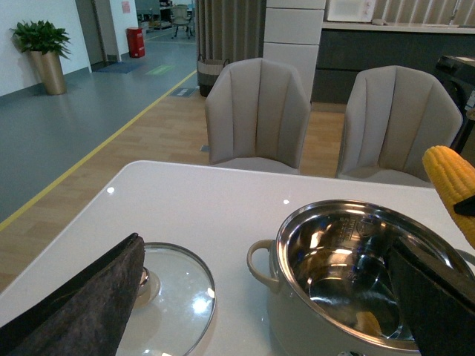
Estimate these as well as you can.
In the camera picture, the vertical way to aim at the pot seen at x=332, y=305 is down.
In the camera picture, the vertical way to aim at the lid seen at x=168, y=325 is down.
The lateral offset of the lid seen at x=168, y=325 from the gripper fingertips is eleven centimetres left.
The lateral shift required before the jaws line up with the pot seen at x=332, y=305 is thirteen centimetres right.
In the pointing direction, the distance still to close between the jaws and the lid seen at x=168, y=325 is nineteen centimetres.
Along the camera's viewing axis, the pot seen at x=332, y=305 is forty-three centimetres out.
